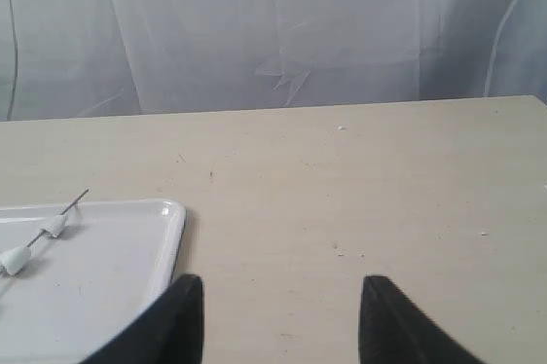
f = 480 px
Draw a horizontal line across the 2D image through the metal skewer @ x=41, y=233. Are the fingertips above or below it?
Below

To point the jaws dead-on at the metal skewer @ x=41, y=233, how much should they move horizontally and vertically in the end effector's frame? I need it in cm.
Left: 22.1 centimeters, down: 12.8 centimeters

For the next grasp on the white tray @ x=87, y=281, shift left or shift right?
Left

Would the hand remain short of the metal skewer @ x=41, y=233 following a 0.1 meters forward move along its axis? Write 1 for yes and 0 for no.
1

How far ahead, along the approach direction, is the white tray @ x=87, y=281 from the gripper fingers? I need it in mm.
234 millimeters

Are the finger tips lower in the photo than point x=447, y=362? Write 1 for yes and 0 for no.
0

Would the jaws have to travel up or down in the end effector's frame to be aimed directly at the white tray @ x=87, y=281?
Down

